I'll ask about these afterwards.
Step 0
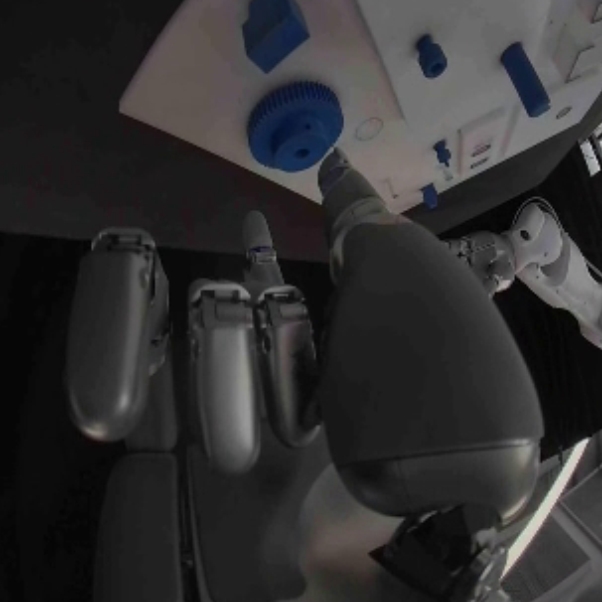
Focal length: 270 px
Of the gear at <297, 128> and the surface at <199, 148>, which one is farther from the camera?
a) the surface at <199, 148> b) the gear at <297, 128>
a
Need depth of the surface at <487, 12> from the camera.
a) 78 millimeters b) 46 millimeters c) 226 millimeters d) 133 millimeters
a
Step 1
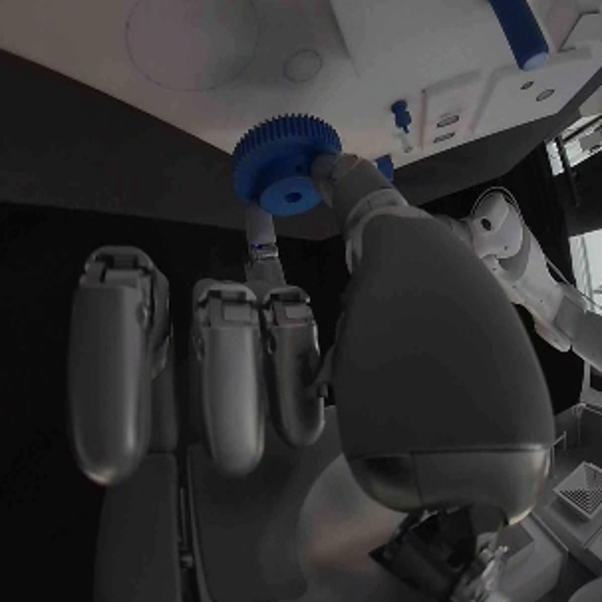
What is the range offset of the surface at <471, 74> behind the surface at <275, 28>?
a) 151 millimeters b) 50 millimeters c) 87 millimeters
b
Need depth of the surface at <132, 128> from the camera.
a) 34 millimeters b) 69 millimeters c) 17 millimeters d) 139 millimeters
d
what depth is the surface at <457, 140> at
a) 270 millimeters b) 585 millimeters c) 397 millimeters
a
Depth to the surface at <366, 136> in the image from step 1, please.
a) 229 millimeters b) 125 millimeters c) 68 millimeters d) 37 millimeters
a
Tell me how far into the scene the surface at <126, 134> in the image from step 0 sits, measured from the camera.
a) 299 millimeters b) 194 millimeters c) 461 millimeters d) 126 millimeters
d
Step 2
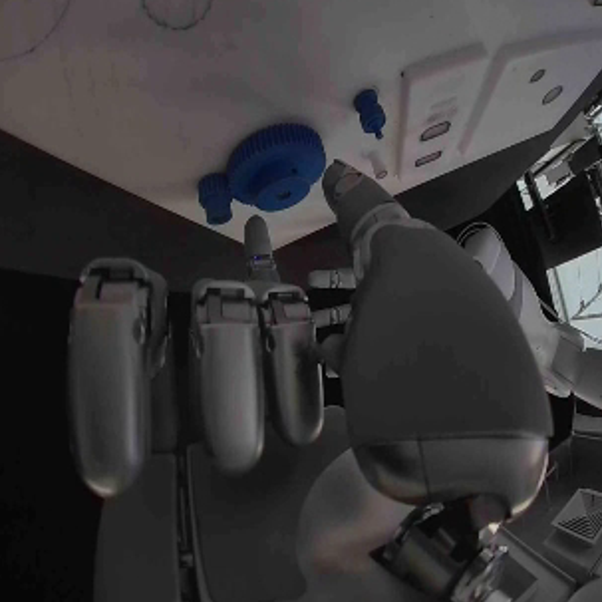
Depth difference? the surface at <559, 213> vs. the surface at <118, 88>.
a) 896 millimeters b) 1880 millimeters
a
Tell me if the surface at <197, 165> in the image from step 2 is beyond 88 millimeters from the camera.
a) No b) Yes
b
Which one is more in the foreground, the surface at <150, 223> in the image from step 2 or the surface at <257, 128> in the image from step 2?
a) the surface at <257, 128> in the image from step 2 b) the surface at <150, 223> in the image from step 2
a
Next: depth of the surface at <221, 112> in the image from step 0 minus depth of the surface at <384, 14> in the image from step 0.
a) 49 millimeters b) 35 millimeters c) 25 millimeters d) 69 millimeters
a
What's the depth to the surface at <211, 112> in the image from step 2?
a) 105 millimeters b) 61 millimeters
a
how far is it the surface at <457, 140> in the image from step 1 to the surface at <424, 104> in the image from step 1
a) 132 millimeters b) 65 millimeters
a
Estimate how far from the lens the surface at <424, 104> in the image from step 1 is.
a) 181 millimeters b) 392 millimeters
a
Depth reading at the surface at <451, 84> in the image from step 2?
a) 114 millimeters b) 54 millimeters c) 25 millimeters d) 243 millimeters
a
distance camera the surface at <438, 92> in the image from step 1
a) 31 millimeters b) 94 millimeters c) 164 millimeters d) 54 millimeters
c
